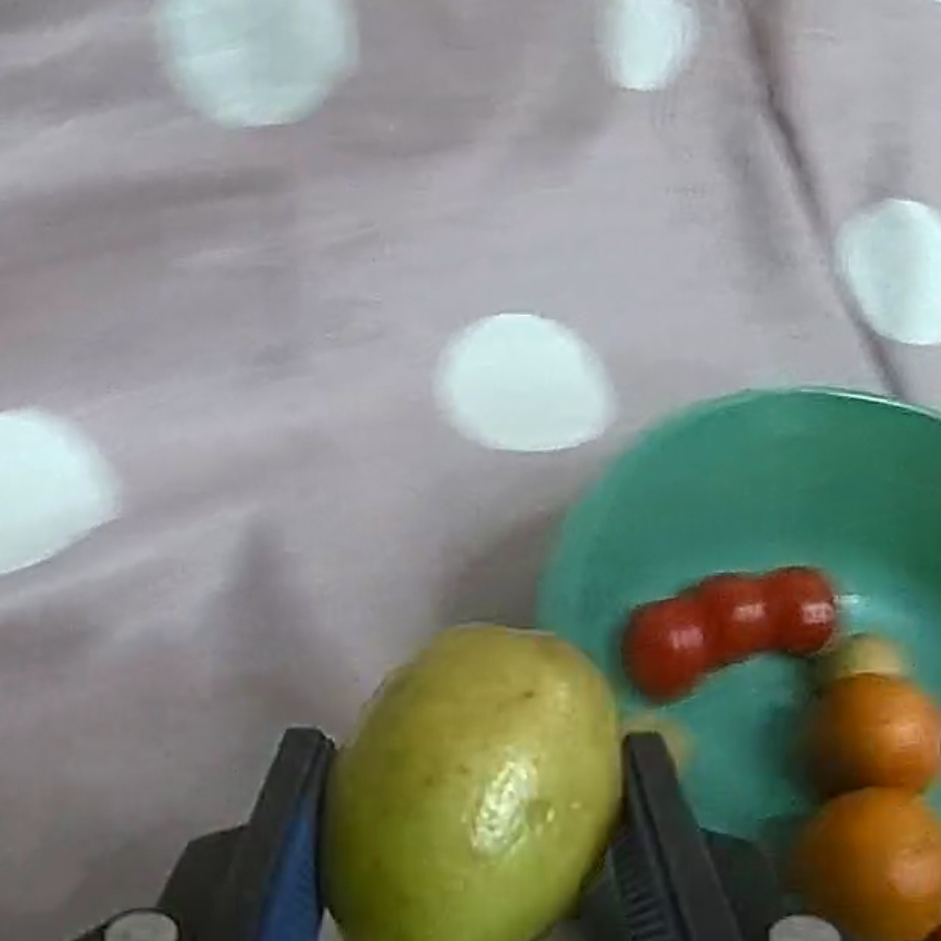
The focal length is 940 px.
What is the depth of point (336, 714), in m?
0.24
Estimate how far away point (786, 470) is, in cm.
28.6
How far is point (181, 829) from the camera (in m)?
0.24
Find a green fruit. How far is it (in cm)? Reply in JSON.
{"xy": [468, 818], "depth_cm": 9.6}
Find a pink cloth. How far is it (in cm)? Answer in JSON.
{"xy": [8, 181], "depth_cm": 25.1}
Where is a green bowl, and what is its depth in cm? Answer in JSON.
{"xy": [938, 534], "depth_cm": 29.4}
